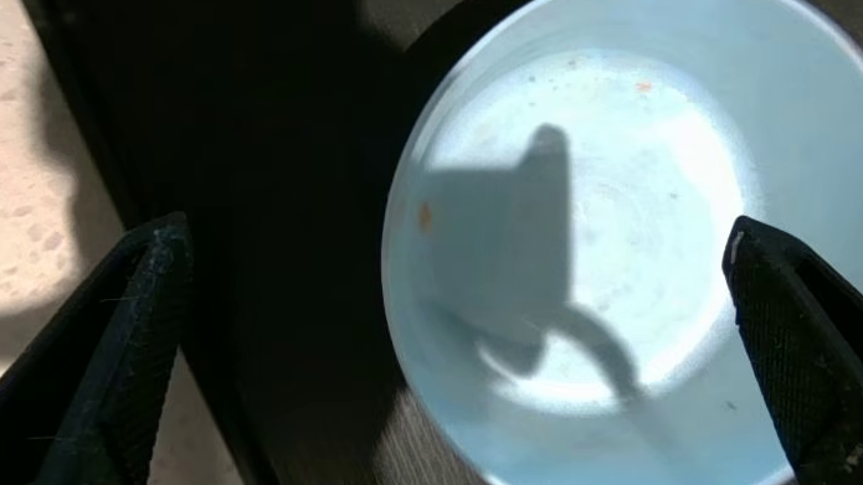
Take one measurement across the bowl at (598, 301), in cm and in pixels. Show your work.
Physical size ≈ 12.0 cm
Opposite edges: (475, 468), (815, 10)
Size in pixels = √((815 - 475)² + (468 - 10)²) = 570 px
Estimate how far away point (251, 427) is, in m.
0.213
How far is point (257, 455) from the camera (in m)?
0.213
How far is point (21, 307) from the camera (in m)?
0.205
